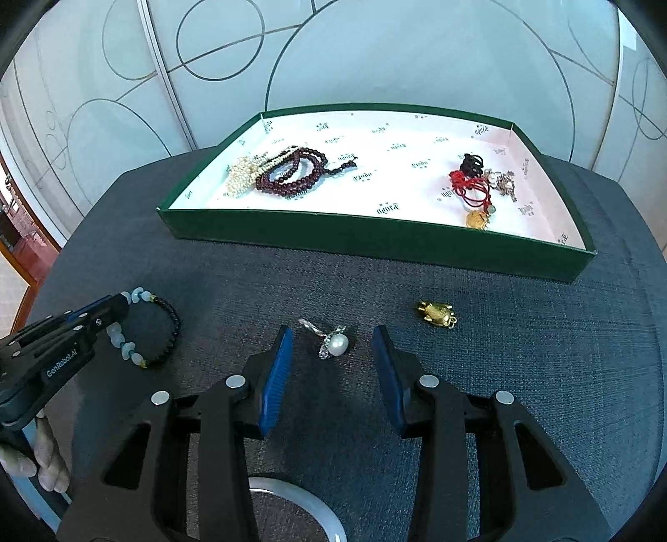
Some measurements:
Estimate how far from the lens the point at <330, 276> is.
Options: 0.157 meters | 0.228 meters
0.157 meters
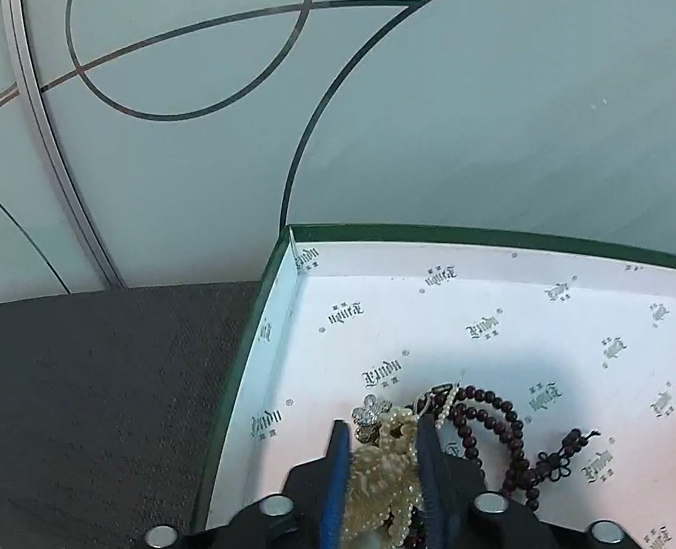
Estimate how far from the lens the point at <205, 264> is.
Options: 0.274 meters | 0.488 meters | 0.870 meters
0.274 meters
